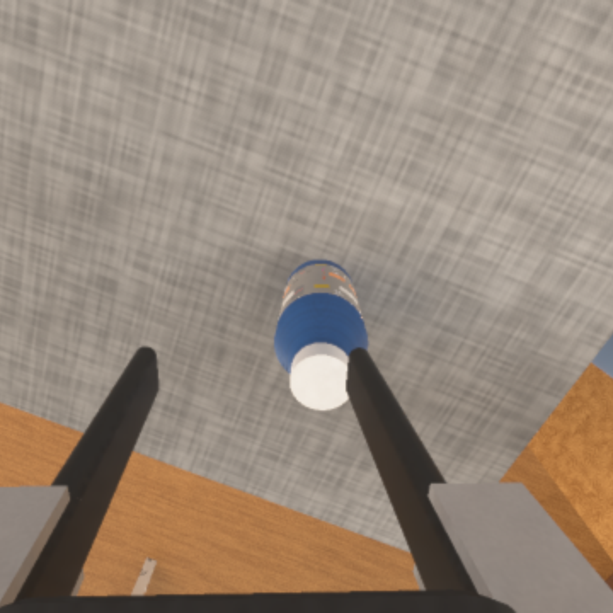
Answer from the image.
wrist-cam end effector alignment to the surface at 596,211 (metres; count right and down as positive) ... 0.24, -0.03
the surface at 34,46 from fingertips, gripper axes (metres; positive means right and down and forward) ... -0.15, -0.14, 0.21
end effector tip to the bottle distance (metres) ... 0.08
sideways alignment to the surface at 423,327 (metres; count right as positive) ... 0.13
